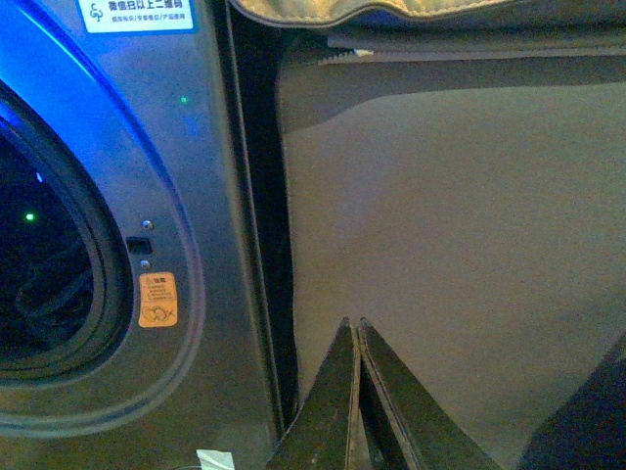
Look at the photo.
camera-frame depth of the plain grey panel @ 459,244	0.313 metres.
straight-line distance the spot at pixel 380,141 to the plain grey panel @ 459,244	0.109 metres.
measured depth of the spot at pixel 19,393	0.448 metres.
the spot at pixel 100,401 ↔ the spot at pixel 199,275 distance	0.241 metres.
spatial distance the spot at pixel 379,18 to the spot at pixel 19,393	0.536 metres.
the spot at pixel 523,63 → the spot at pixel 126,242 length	0.314 metres.
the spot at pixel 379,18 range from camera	0.207 metres.
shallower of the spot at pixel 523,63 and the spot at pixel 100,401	The spot at pixel 523,63.
